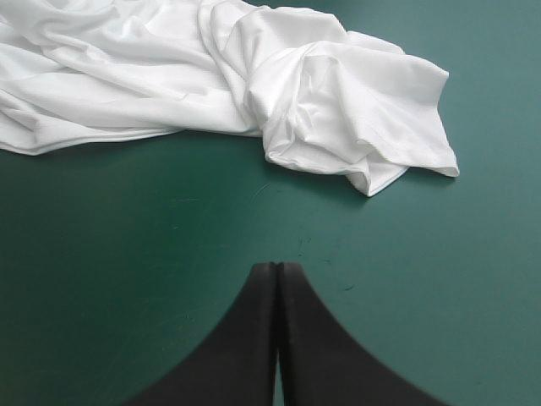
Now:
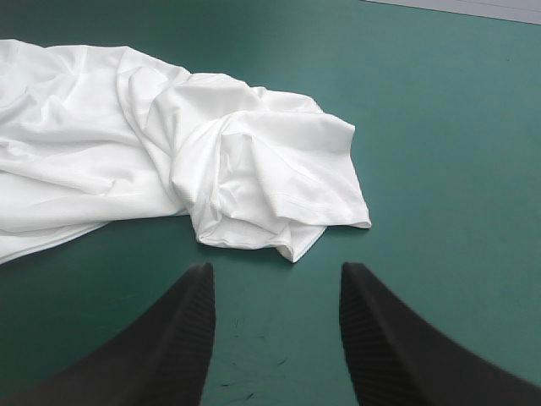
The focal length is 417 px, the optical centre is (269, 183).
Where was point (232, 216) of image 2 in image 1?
[305, 139]
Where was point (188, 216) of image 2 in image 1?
[257, 137]
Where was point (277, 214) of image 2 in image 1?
[358, 136]
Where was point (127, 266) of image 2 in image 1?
[190, 173]
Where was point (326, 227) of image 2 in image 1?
[408, 167]
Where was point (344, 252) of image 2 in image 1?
[425, 197]
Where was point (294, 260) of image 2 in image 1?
[369, 193]
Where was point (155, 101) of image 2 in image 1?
[239, 22]
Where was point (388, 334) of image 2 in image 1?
on the gripper
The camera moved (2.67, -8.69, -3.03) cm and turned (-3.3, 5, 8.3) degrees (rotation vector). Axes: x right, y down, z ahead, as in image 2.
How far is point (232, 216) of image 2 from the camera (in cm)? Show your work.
In image 1: (305, 139)
Lens distortion: small
Without the rotation = (305, 139) rotated by (3.3, -5, -8.3) degrees = (260, 113)
Shift in y = 113 - 216 = -103 px
Pixels from centre = 113 - 183 = -70 px
Depth = (focal length * move down - pixels from centre * move ahead) / shift = (417 * (-8.69) - (-70) * (-3.03)) / (-103) = (-3623.73 - 212.1) / (-103) = -3835.83 / (-103) = 37.2 cm
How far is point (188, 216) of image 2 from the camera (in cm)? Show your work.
In image 1: (257, 137)
Lens distortion: small
Without the rotation = (257, 137) rotated by (3.3, -5, -8.3) degrees = (212, 117)
Shift in y = 117 - 216 = -99 px
Pixels from centre = 117 - 183 = -66 px
Depth = (focal length * move down - pixels from centre * move ahead) / shift = (417 * (-8.69) - (-66) * (-3.03)) / (-99) = (-3623.73 - 199.98) / (-99) = -3823.71 / (-99) = 38.6 cm
